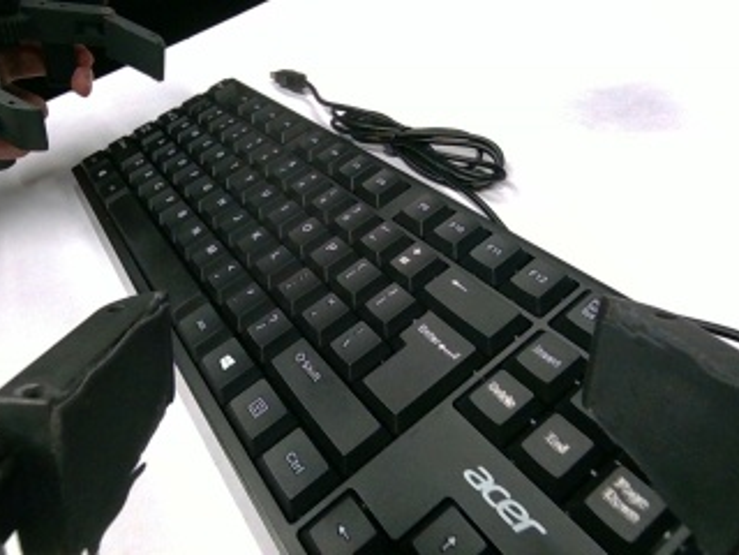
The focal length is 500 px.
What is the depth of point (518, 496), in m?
0.128
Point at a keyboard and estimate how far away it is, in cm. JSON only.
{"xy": [384, 327], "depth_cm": 17.1}
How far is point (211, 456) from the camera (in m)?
0.173
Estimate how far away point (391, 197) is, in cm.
22.1
